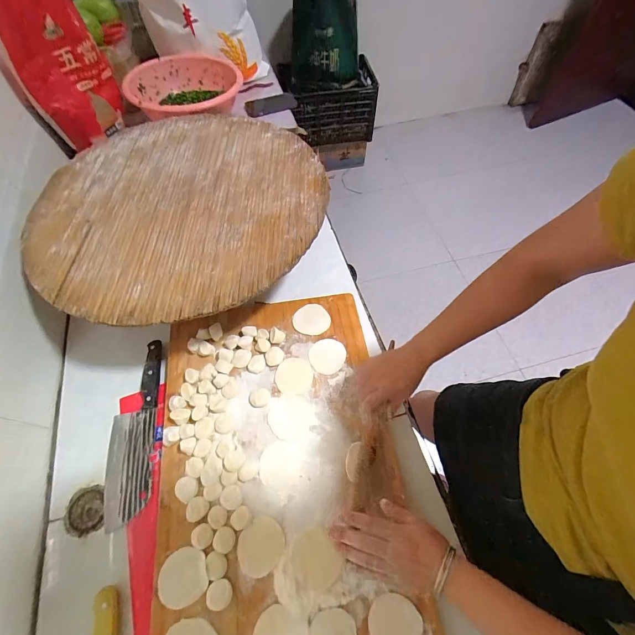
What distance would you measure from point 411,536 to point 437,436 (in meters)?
0.237

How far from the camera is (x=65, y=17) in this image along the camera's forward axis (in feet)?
2.144

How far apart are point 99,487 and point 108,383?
0.178 m

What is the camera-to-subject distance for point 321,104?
5.344 feet

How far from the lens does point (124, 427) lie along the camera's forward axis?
548 millimetres

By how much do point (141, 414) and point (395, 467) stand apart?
1.459ft

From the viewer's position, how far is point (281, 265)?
0.518 meters

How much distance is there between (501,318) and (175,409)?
527 millimetres

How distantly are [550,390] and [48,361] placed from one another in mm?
814

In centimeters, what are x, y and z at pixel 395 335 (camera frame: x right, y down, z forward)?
(37.7, 8.7, 151.7)

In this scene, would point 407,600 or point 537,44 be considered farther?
point 537,44

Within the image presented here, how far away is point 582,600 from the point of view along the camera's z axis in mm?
380

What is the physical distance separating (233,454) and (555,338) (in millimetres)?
1508

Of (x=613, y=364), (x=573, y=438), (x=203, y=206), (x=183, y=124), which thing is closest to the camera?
(x=613, y=364)

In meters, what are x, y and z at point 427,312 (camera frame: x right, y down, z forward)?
(0.541, -0.023, 1.552)

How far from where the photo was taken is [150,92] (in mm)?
916

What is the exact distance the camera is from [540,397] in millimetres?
420

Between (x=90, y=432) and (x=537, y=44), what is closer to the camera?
(x=90, y=432)

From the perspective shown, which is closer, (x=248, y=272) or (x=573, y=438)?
(x=573, y=438)

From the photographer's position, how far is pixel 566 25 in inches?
73.41

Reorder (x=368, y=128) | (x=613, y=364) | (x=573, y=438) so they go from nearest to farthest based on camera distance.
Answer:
1. (x=613, y=364)
2. (x=573, y=438)
3. (x=368, y=128)

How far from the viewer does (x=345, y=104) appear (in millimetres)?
1692

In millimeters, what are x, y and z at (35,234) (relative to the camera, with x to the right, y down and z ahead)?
(-490, -145, 547)
